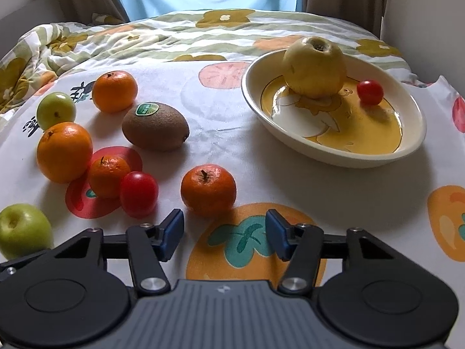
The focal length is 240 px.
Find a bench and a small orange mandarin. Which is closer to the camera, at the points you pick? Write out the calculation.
Bench: pixel (219, 101), depth ≈ 26.4 cm
Small orange mandarin: pixel (208, 188), depth ≈ 15.5 cm
Comparison: 15.5 < 26.4
Closer to the camera: small orange mandarin
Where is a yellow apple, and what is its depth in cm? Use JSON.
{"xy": [315, 67], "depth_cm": 21.2}
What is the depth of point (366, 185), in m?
0.174
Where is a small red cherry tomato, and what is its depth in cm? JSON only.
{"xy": [370, 92], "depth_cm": 22.3}
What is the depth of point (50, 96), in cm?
23.0
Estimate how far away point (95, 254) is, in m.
0.068
